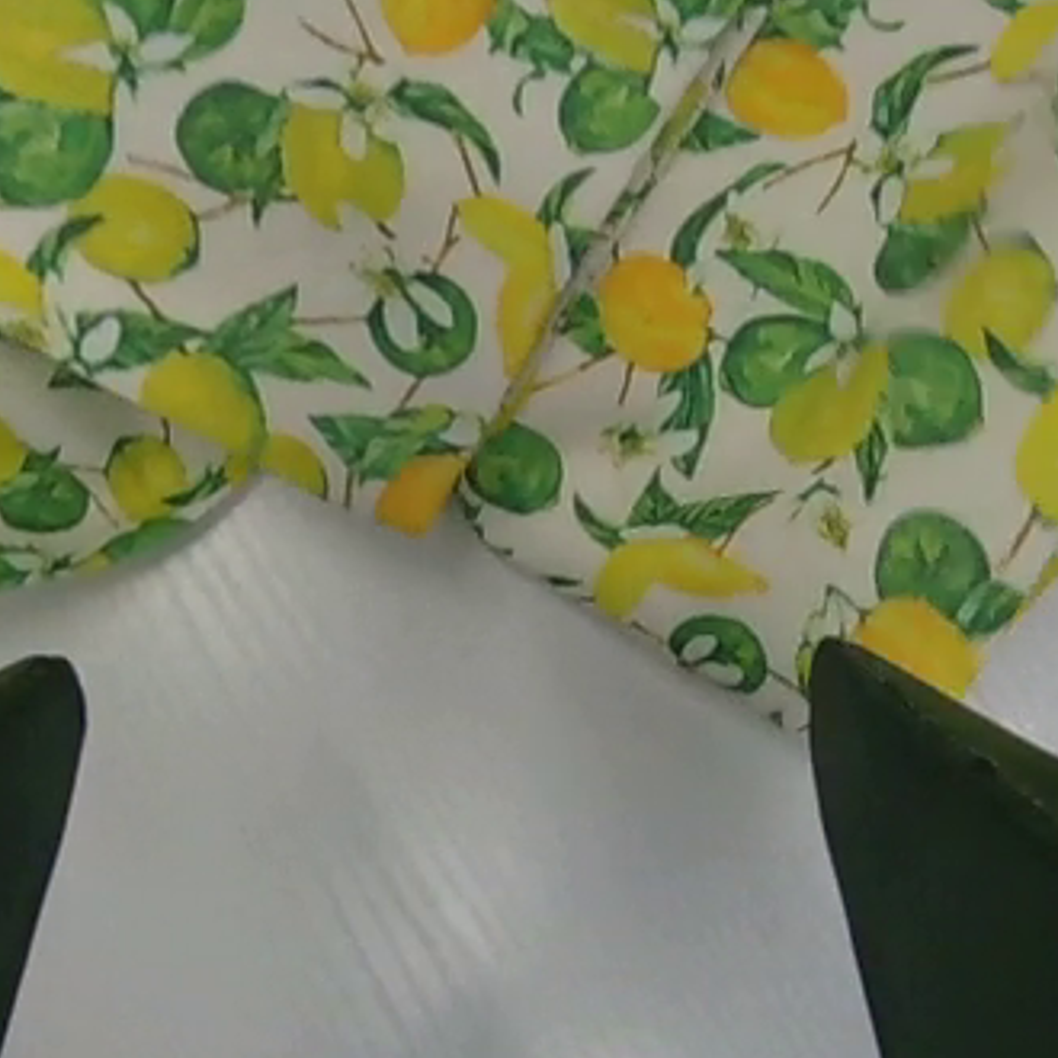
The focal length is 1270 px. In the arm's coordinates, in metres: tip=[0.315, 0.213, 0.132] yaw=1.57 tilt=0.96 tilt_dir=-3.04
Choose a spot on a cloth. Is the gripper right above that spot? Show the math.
Cloth: pixel (687, 161)
Going straight down, the gripper lands at: (537, 652)
Offset right in the picture ≈ 0.032 m
Offset up in the picture ≈ 0.094 m
Picture right, in the arm's axes = (cos(yaw), sin(yaw)) = (cos(1.57), sin(1.57)) = (0.001, 1.000)
Picture up, in the arm's axes = (-sin(yaw), cos(yaw)) = (-1.000, 0.001)
Move = offset right × picture right + offset up × picture up = 0.032 × (0.001, 1.000) + 0.094 × (-1.000, 0.001) = (-0.094, 0.032) m
Target = tip + move = (0.315, 0.213) + (-0.094, 0.032) = (0.221, 0.245) m
Length of the move = √((-0.094)² + 0.032²) = 0.099 m
Lined up (within 0.02 m)? 0.099 ≥ 0.02, so no
